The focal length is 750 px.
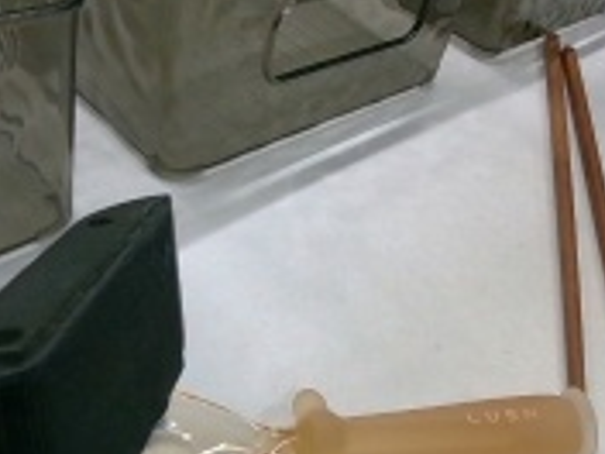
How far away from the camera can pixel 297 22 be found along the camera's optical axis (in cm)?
25.6

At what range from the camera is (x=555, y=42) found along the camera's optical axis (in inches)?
15.28

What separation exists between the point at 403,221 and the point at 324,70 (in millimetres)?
62

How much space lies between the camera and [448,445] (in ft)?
0.62

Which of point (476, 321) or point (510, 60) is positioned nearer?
point (476, 321)

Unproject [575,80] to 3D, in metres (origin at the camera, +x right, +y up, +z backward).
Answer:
(0.139, 0.074, -0.362)

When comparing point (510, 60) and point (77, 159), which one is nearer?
point (77, 159)

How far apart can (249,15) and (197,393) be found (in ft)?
0.36

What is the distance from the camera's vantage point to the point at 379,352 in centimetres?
21.9

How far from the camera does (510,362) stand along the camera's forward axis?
0.23 metres

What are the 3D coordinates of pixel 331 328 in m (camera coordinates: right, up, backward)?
(0.009, -0.030, -0.223)

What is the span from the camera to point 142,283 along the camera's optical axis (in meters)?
0.09

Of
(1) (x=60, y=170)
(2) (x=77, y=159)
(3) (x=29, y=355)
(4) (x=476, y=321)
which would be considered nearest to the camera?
(3) (x=29, y=355)

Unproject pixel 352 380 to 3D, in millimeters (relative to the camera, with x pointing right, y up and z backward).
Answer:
(15, -42, -211)

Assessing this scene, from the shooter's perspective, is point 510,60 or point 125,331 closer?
point 125,331

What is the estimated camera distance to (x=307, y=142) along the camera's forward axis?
11.26 inches

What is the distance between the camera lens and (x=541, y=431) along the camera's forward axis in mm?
192

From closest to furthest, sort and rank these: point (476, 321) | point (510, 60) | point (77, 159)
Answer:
1. point (476, 321)
2. point (77, 159)
3. point (510, 60)

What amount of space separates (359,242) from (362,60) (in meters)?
0.08

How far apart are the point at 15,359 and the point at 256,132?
208mm

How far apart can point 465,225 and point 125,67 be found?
0.425ft

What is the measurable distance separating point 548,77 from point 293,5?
0.18 m

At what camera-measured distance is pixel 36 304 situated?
0.233ft
